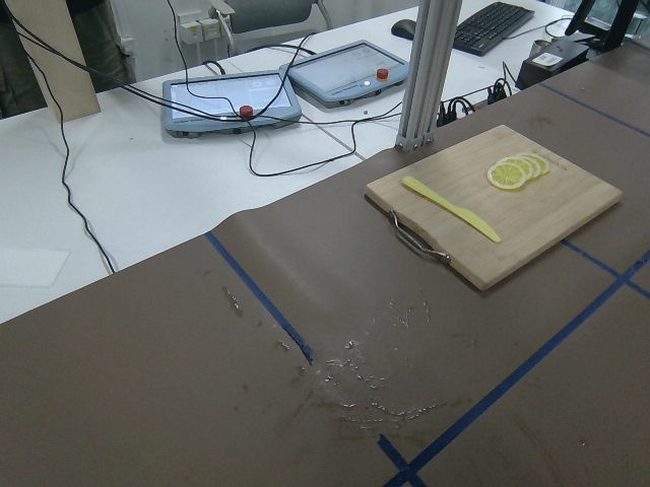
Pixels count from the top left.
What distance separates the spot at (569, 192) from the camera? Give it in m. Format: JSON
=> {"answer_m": 0.723}
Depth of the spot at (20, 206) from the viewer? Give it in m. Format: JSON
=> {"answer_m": 0.816}
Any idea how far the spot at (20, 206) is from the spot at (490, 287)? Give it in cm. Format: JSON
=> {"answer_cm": 77.6}
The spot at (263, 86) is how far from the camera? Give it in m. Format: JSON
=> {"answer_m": 1.141}
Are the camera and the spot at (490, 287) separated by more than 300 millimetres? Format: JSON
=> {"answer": true}
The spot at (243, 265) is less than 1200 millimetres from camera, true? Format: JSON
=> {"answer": true}
